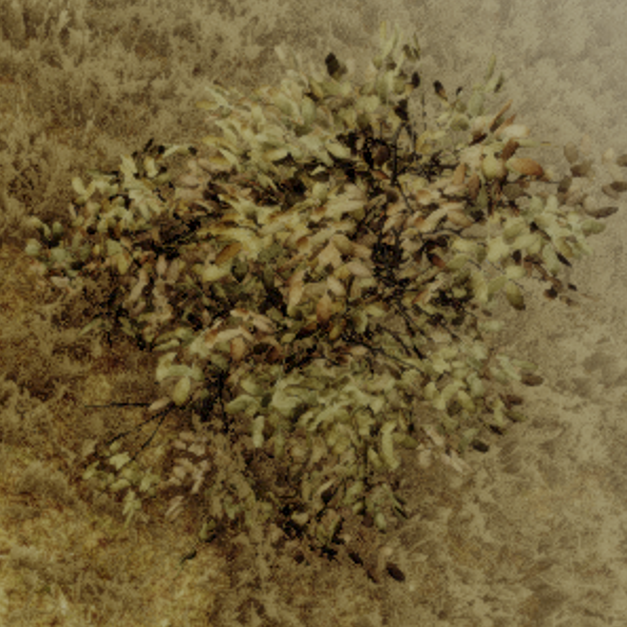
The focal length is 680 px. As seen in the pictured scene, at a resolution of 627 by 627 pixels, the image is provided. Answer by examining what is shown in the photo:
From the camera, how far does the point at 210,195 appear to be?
3480mm

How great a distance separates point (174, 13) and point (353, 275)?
4.54 m

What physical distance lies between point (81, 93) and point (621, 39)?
7.63m

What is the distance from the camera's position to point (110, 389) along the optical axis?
444cm

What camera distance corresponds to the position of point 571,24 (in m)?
9.29

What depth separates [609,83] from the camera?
9684 mm

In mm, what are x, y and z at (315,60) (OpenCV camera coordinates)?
(-16, -2366, 6608)

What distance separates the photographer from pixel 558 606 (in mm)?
4899

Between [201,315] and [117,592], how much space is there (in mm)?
1617

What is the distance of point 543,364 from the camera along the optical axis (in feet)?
19.6

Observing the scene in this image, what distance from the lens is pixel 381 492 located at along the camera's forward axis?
341cm

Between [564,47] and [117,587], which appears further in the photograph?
[564,47]

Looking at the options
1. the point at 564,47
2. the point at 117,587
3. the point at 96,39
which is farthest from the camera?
the point at 564,47

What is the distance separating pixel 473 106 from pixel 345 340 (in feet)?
4.19

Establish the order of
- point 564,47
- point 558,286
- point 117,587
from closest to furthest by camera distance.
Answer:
point 558,286, point 117,587, point 564,47

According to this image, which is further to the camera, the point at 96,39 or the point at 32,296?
the point at 96,39

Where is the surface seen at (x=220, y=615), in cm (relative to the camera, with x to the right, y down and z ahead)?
(-56, 179, 382)

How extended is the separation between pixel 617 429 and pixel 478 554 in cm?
187

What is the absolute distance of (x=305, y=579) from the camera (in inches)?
172

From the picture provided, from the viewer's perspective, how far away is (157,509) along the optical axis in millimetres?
4136

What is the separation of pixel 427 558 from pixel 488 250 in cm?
270

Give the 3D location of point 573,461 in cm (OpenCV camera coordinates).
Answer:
(221, 130, 595)
